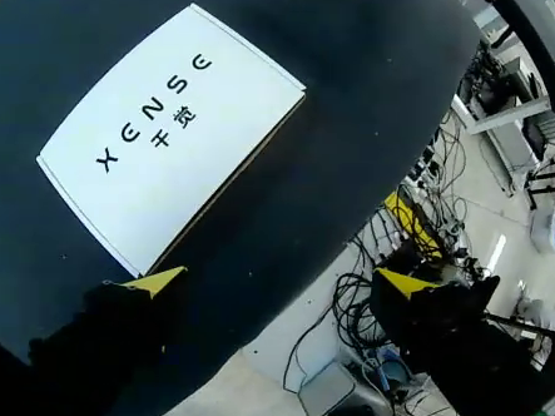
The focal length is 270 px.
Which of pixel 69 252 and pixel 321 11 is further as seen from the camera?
pixel 321 11

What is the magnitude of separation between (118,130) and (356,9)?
305 millimetres

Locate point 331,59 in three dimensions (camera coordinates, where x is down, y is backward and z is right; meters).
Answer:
(-0.155, -0.243, 0.057)

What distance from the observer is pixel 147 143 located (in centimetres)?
17.4

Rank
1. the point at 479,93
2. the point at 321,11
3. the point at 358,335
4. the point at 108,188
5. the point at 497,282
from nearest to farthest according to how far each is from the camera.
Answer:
the point at 108,188
the point at 321,11
the point at 497,282
the point at 358,335
the point at 479,93

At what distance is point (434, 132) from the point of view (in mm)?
272

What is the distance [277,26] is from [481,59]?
1.85 m

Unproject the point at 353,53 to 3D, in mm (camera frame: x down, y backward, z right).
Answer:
(-170, -249, 86)

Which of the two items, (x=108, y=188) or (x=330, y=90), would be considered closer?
(x=108, y=188)

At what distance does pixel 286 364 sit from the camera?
90.6 centimetres

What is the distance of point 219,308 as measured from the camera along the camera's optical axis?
220 millimetres

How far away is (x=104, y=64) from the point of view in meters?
0.20

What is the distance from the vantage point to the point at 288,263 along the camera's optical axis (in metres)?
0.23

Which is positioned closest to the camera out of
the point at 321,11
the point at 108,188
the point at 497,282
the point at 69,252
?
the point at 108,188

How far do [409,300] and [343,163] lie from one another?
18.7 cm

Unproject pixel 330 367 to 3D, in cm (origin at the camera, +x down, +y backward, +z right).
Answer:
(64.2, -90.1, 20.2)

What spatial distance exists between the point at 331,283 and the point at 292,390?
50.1cm

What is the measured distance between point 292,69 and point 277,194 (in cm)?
12.5

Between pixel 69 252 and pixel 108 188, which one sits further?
pixel 69 252

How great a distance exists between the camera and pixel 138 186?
17.3 cm

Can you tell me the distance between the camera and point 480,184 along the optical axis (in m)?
1.26

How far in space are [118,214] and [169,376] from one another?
167 mm

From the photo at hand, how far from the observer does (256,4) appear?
22.8 cm
